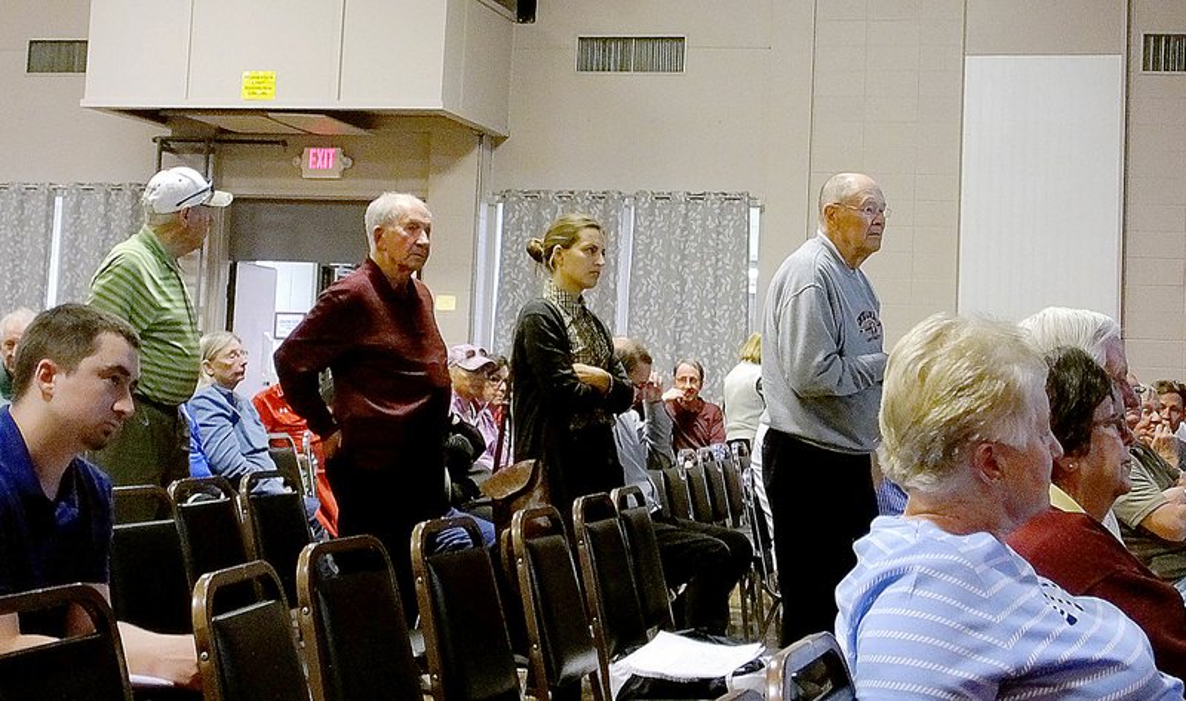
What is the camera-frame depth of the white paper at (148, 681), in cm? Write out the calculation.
Edges: (128, 680), (173, 685)
Actual size parallel to the image plane ≈ 6.0 cm
Size in pixels = √((173 - 128)² + (685 - 680)²) = 45 px
Focal length ≈ 1310 px
Depth = focal length × actual size / size in pixels = 1310 × 6.0 / 45 = 174.7 cm
